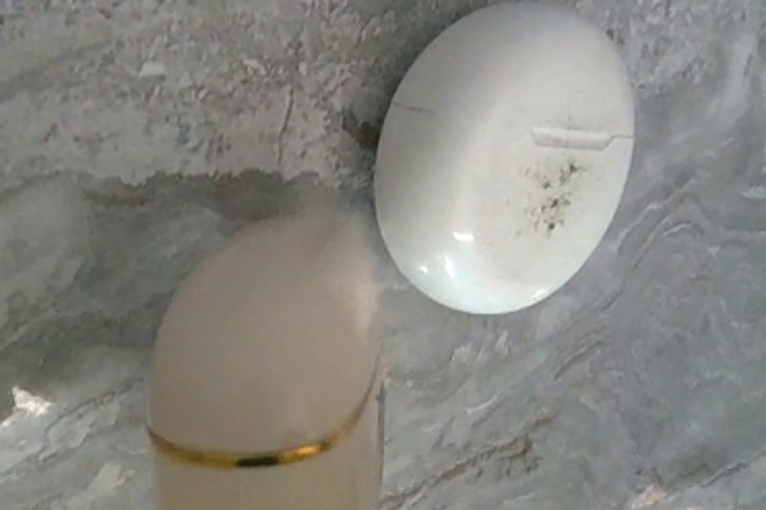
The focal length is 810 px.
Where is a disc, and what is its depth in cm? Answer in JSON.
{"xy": [504, 157], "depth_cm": 11.6}
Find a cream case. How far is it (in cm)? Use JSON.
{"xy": [263, 426], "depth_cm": 7.6}
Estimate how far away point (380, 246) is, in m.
0.14
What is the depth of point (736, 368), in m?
0.24
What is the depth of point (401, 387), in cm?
15.1
